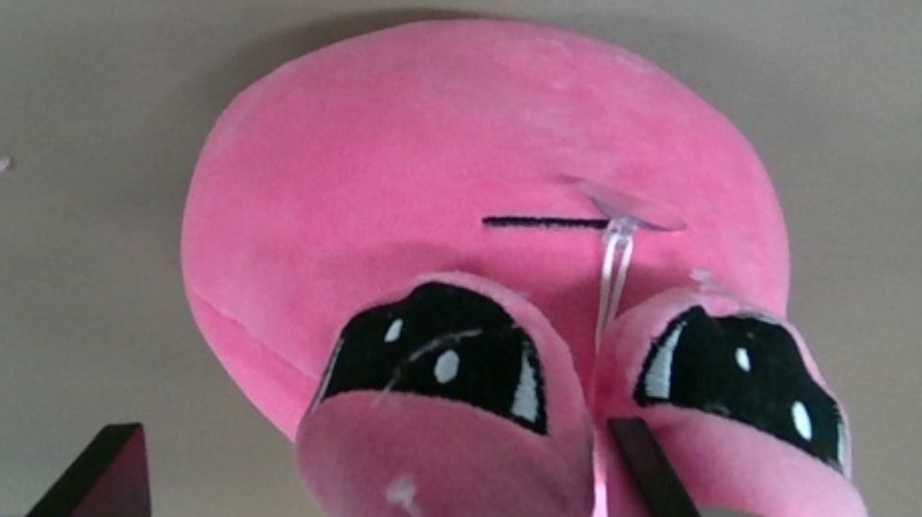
What distance is the toy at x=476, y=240 from the robot's fingertips?
Answer:
4.6 cm
